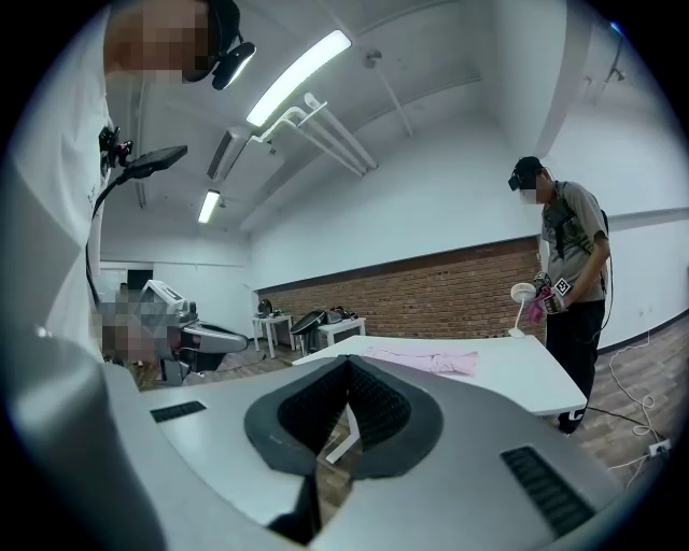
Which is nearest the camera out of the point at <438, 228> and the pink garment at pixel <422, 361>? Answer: The pink garment at pixel <422, 361> is closer.
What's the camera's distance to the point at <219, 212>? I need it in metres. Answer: Somewhere near 2.967 m.
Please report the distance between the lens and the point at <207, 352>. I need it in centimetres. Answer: 19.8 cm or so.
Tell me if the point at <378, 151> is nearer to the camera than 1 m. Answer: Nope.
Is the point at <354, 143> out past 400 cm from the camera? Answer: Nope.
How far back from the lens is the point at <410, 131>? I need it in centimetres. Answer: Around 161.2 cm.
